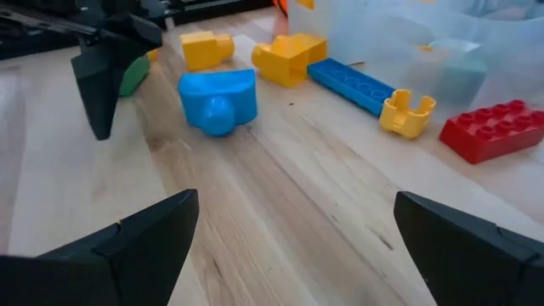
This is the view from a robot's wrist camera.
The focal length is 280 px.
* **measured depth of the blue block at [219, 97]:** 21 cm.
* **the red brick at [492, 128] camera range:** 18 cm.
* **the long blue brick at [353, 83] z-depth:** 26 cm.
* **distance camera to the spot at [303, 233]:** 16 cm.
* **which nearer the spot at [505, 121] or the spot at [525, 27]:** The spot at [525, 27].
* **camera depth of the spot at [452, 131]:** 20 cm.
